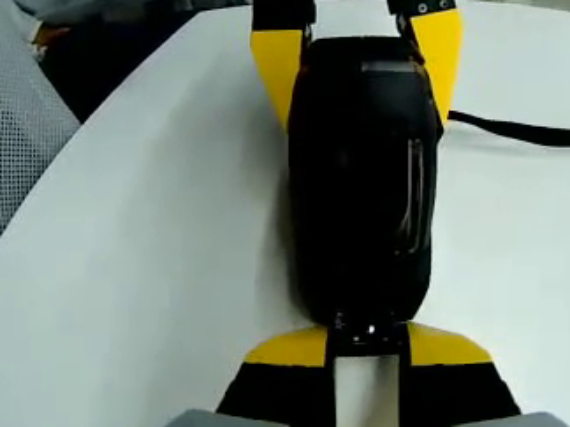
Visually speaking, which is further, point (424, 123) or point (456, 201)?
point (456, 201)

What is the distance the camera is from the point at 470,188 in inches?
6.68

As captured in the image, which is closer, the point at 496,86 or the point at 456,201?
the point at 456,201

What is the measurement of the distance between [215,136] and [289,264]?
11.4 centimetres

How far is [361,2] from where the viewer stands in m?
0.396

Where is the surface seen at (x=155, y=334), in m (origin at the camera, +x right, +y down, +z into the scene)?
(-0.056, 0.052, 0.146)

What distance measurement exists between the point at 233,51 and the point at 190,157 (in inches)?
6.26

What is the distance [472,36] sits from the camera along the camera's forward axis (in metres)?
0.296

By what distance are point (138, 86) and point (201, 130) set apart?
0.121 meters

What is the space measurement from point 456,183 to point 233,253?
0.115 metres

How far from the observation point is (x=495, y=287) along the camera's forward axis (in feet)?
0.434

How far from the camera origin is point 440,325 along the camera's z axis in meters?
0.128

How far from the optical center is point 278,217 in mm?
181

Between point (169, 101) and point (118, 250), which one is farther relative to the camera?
point (169, 101)

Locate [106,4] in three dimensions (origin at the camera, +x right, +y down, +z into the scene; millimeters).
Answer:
(-610, -611, 954)

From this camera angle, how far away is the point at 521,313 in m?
0.121

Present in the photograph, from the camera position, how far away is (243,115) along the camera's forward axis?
0.247 meters
